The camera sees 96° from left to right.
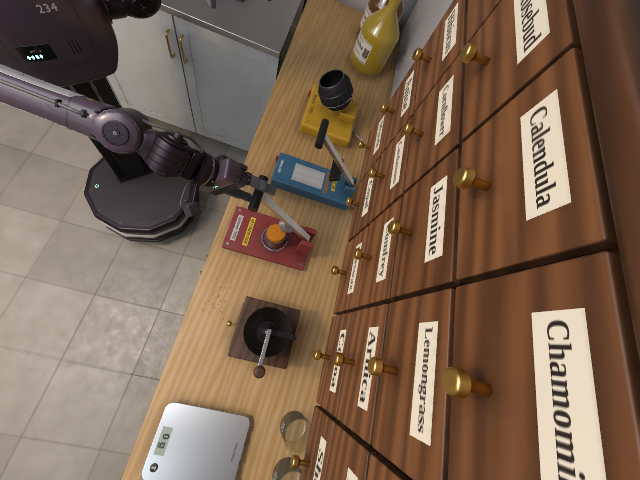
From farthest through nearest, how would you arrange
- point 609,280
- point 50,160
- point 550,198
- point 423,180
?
point 50,160, point 423,180, point 550,198, point 609,280

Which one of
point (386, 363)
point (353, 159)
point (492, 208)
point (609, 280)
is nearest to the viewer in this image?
point (609, 280)

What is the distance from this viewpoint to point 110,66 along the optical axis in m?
0.797

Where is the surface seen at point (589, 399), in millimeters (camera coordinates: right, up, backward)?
(111, -66, -119)

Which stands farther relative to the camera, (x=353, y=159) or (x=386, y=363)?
(x=353, y=159)

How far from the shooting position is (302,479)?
41.0cm

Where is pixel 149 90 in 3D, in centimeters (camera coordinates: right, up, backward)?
(-96.0, 84.2, -162.9)

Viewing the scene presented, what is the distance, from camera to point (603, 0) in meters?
0.161

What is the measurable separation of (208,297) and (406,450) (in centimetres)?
75.4

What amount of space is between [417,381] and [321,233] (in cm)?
80.6

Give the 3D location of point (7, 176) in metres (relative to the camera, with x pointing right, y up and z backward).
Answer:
(-1.733, 0.352, -1.604)

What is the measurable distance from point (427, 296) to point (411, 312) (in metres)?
0.026

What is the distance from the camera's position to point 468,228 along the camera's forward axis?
22.6 cm

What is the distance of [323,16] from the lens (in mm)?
1384

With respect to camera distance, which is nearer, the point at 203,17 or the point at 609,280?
the point at 609,280

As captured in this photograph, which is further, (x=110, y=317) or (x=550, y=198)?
(x=110, y=317)

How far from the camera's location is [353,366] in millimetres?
357

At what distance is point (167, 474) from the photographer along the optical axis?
69.5 cm

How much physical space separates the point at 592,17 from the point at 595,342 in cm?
17.9

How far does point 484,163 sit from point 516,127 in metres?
0.032

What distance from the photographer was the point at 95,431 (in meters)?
1.364

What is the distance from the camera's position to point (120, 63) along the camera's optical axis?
1.497 meters

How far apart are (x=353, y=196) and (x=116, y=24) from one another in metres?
1.327
